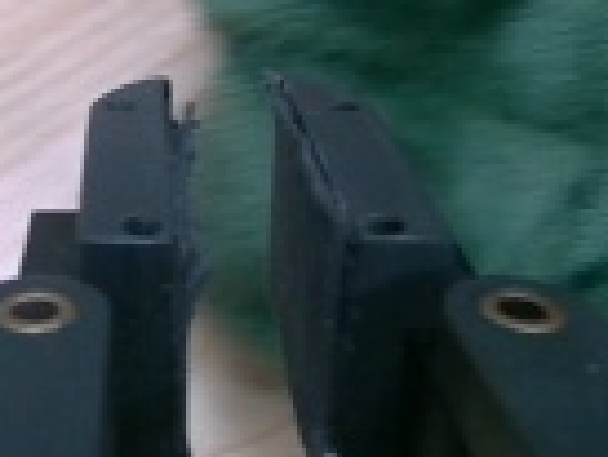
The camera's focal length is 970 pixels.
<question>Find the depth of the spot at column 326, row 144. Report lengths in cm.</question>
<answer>8.3 cm</answer>
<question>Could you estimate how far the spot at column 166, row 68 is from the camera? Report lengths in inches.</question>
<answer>7.6 in</answer>
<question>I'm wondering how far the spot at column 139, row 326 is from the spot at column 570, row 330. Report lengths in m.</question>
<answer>0.030 m</answer>
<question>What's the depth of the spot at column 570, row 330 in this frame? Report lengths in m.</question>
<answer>0.069 m</answer>
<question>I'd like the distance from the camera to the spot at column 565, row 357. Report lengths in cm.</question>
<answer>6.6 cm</answer>
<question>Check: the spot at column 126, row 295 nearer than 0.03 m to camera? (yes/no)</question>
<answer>no</answer>
